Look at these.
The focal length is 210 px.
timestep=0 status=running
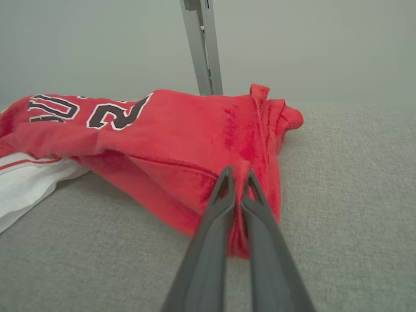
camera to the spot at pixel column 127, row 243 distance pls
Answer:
170 millimeters
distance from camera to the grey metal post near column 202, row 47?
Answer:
586 millimeters
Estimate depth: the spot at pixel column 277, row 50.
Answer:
532 millimeters
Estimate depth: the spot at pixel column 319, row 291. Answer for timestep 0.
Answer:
123 millimeters
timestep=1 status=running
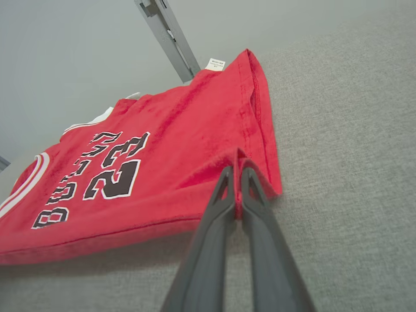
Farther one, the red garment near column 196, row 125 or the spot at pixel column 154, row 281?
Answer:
The red garment near column 196, row 125
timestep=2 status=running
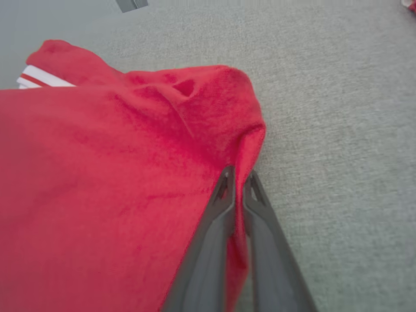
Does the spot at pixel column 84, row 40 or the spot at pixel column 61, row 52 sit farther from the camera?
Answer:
The spot at pixel column 84, row 40
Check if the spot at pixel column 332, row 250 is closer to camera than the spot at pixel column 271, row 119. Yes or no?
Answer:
Yes
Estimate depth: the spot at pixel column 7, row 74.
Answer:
275 millimeters
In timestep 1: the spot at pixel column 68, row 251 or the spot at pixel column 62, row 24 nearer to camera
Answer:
The spot at pixel column 68, row 251
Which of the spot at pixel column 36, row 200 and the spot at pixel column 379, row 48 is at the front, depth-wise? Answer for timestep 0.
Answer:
The spot at pixel column 36, row 200
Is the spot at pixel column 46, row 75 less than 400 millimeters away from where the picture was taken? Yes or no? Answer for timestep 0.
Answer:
No
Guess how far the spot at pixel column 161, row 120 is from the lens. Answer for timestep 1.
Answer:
288 millimeters
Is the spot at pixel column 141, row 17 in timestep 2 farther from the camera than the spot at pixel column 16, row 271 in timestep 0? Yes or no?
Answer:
Yes
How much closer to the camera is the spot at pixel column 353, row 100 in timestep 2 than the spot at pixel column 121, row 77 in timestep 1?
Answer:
616 millimeters
